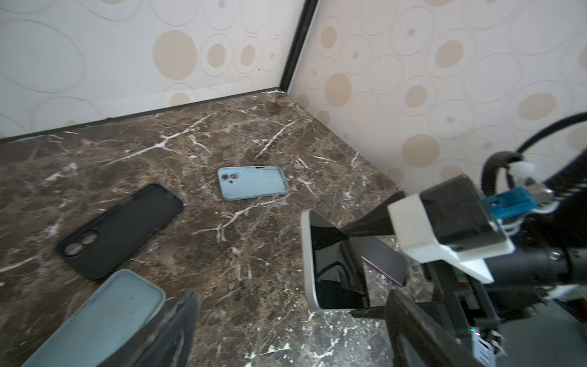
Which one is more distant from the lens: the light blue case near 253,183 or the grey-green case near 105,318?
light blue case
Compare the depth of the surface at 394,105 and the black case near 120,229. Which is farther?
surface at 394,105
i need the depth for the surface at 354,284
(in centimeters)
20.0
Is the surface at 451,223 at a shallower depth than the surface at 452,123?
yes
